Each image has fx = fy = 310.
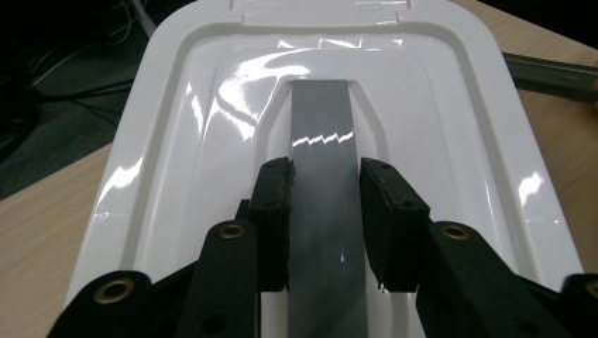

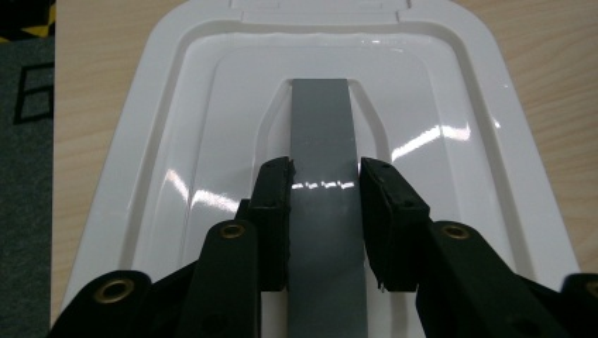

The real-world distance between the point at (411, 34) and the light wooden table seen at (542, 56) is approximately 109 mm.
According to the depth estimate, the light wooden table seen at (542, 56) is 228 mm from the camera.
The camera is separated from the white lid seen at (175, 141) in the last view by 180 mm.
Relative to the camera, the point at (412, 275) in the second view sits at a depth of 79 mm.
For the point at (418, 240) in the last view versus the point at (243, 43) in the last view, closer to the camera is the point at (418, 240) in the last view.
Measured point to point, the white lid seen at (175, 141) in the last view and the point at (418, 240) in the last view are 150 mm apart.
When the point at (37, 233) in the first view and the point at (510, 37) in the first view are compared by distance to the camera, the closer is the point at (37, 233) in the first view.
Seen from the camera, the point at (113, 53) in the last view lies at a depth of 210 mm.
